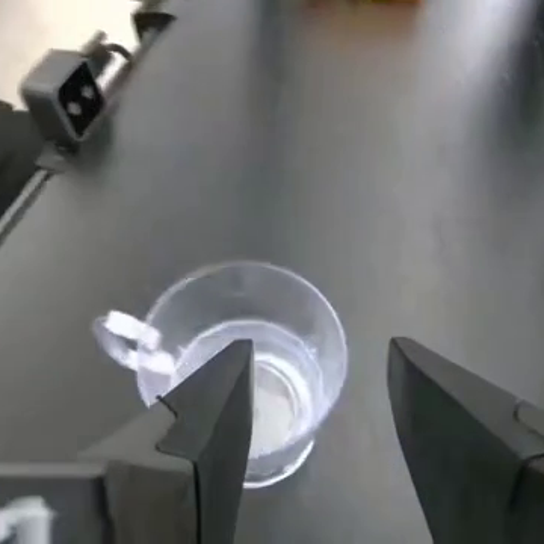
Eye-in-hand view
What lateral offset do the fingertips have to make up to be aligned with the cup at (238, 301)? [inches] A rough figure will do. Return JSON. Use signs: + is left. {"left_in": 1}
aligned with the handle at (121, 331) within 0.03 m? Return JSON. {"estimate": false}
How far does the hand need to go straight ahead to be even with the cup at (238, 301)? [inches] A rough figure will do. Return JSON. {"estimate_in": 3}
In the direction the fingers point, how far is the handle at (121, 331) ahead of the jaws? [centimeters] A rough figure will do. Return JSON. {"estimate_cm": 6}
